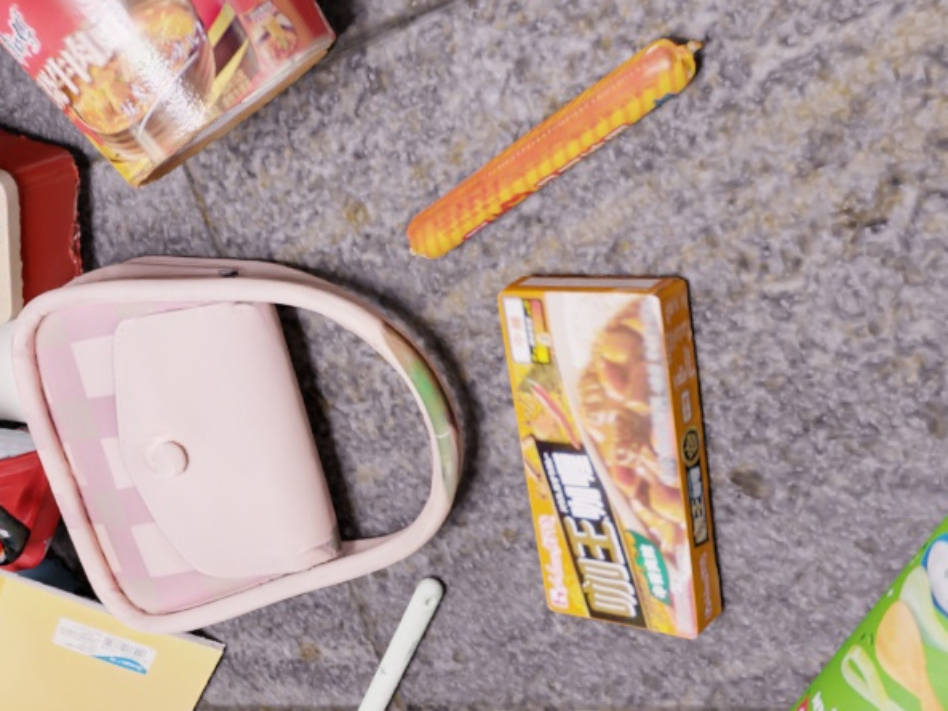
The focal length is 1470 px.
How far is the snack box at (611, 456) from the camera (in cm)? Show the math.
Endpoints: (590, 276), (636, 627)
Actual span ≈ 15.0 cm
Apparent span = √((636 − 590)² + (627 − 276)²) = 354 px
Distance from the camera = focal length × actual span / apparent span = 1470 × 15.0 / 354 = 62.3 cm
